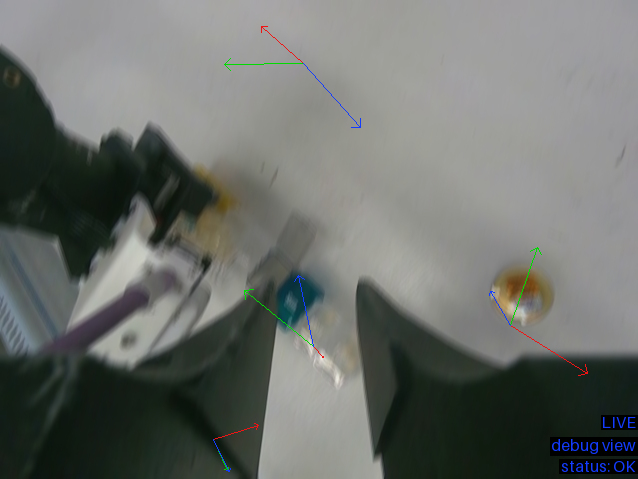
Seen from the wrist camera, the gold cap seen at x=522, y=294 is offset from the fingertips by 13.7cm to the right.
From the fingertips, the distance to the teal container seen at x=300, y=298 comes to 15.8cm.
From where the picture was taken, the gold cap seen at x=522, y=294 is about 25.9cm away.
